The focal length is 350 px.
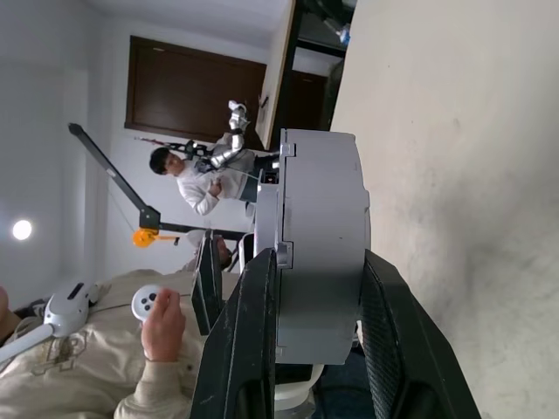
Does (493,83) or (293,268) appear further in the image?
(493,83)

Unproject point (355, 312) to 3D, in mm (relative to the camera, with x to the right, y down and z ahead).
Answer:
(22, 29, 96)

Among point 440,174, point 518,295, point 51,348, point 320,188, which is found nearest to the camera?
point 320,188

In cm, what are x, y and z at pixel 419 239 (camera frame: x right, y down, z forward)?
(11.2, 2.4, 26.7)

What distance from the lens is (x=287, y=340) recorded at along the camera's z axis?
10.1 cm

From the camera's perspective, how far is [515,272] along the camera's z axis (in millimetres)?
179

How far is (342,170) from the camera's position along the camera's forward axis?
0.105 m

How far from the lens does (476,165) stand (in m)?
0.215

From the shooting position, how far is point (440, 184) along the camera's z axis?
0.816ft

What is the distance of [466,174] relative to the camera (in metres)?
0.223

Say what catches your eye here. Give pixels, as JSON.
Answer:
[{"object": "white controller", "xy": [142, 303]}]

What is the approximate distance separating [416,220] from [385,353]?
0.732 ft

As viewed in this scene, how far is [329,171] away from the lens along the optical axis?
0.104m

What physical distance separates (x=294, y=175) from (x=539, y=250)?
0.144 metres

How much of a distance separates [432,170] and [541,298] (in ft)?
0.394

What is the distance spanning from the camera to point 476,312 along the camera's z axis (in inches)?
7.95
